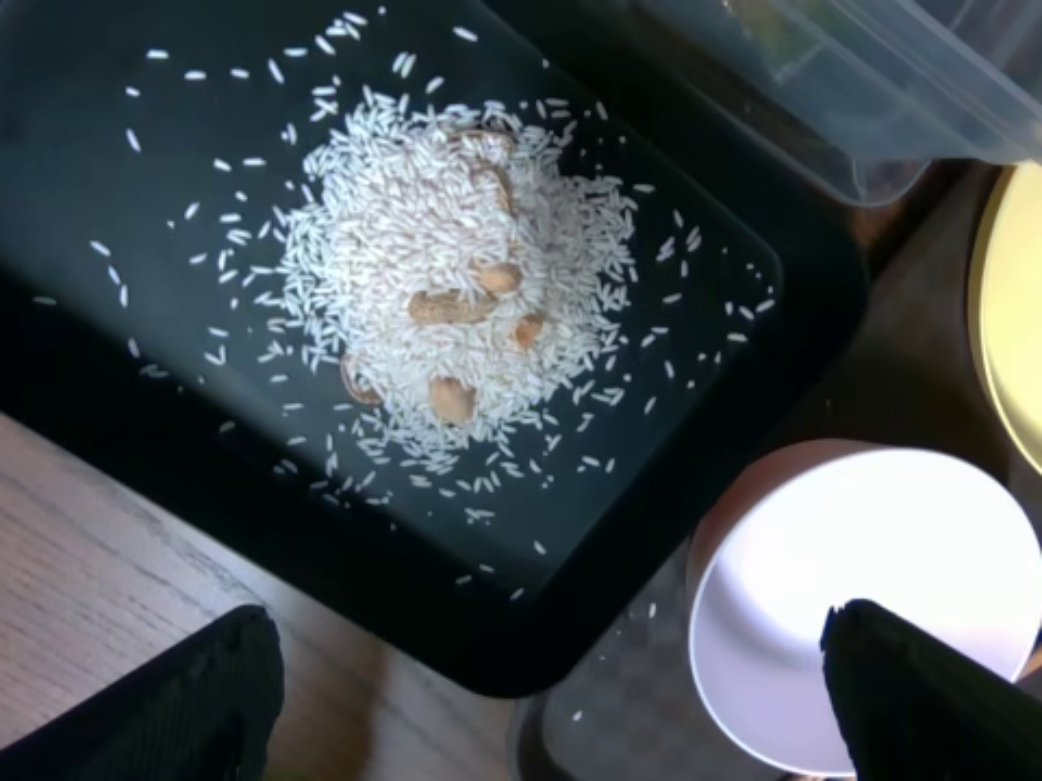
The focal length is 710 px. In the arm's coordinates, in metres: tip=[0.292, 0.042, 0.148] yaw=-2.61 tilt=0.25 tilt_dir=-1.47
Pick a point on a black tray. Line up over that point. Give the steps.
Black tray: at (29, 181)
Where the gripper would land: (498, 390)
Offset right in the image ≈ -0.146 m
Offset up in the image ≈ 0.067 m
Image right, in the arm's axes = (cos(yaw), sin(yaw)) = (cos(-2.61), sin(-2.61)) = (-0.862, -0.507)
Image up, in the arm's axes = (-sin(yaw), cos(yaw)) = (0.507, -0.862)
Move = offset right × image right + offset up × image up = -0.146 × (-0.862, -0.507) + 0.067 × (0.507, -0.862) = (0.160, 0.016) m
New position = tip + move = (0.292, 0.042) + (0.160, 0.016) = (0.452, 0.058) m
Length of the move = √(0.160² + 0.016²) = 0.161 m
Lined up already (within 0.02 m)? 0.161 ≥ 0.02, so no
